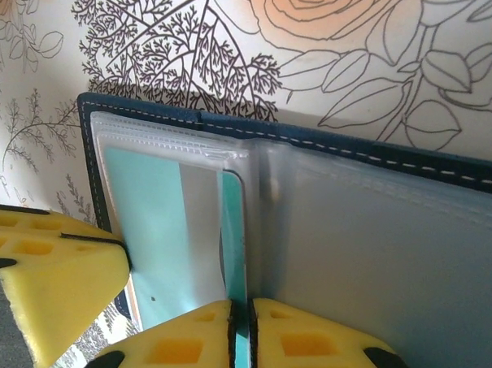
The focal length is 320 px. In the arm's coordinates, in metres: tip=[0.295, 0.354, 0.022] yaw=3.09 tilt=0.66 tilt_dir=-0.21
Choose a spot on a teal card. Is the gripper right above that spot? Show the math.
Teal card: at (232, 225)
Going straight down, the gripper lands at: (242, 313)
Gap right in the image ≈ 0.000 m
Gap up in the image ≈ 0.030 m
Image right, in the arm's axes = (cos(yaw), sin(yaw)) = (cos(3.09), sin(3.09)) = (-0.999, 0.052)
Image up, in the arm's axes = (-sin(yaw), cos(yaw)) = (-0.052, -0.999)
Move = gap right × image right + gap up × image up = 0.000 × (-0.999, 0.052) + 0.030 × (-0.052, -0.999) = (-0.002, -0.030) m
Goal = tip + move = (0.295, 0.354) + (-0.002, -0.030) = (0.293, 0.324) m
Length of the move = √((-0.002)² + (-0.030)²) = 0.030 m
Lined up (within 0.02 m)? 0.030 ≥ 0.02, so no
